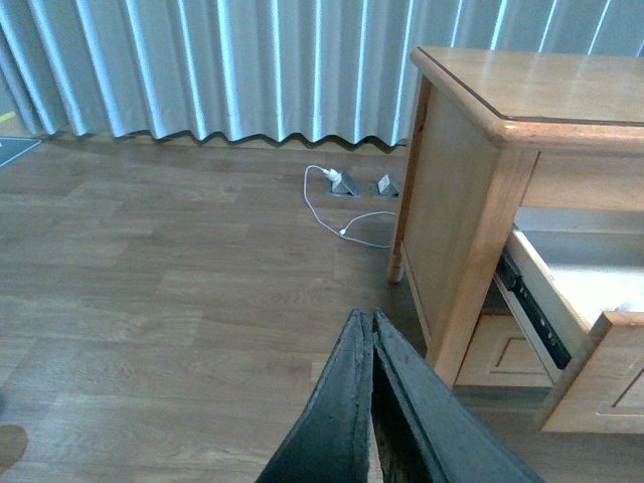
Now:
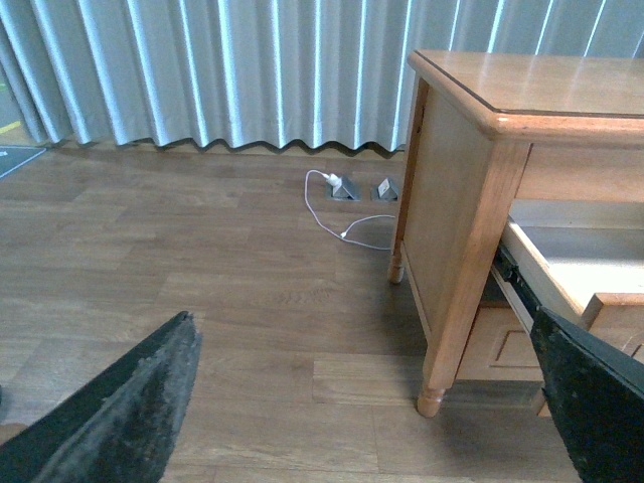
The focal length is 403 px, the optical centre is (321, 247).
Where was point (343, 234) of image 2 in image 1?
[342, 232]
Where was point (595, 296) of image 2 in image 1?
[603, 315]
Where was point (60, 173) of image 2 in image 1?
[56, 166]
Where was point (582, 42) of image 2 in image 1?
[586, 39]
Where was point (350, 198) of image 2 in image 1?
[350, 194]
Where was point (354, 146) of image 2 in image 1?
[354, 140]
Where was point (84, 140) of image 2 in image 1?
[80, 132]
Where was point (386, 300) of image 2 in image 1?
[386, 300]
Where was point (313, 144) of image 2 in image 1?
[312, 138]
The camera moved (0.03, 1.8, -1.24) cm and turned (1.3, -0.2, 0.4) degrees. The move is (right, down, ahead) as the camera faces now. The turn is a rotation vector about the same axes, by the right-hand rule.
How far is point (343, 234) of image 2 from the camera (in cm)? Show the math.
Match in image 1: (342, 232)
Lens distortion: small
Without the rotation = (342, 232) rotated by (-1.3, 0.2, -0.4) degrees = (343, 241)
Disparity in y = 241 − 234 = 7 px, too small to triangulate
Estimated depth ≈ 118.0 cm
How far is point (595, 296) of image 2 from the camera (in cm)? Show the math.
Match in image 1: (603, 315)
Lens distortion: small
Without the rotation = (603, 315) rotated by (-1.3, 0.2, -0.4) degrees = (607, 323)
Disparity in y = 323 − 296 = 27 px
Pixels from centre = 323 − 247 = 76 px
Depth = (focal length × move down − pixels from centre × move ahead) ÷ disparity = (403 × 1.8 − 76 × (-1.24)) ÷ 27 = (725.4 − (-94.24)) ÷ 27 = 819.64 ÷ 27 = 30.4 cm
